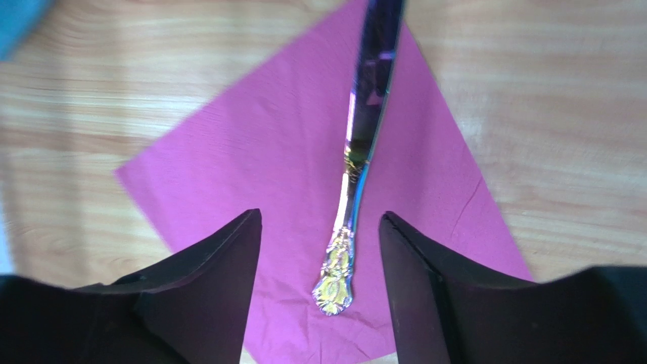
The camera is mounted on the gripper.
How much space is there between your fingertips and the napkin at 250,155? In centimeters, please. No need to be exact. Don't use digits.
Seven centimetres.
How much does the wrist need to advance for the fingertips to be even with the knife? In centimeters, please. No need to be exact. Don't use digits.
Five centimetres.
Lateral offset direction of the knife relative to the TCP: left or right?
Right.
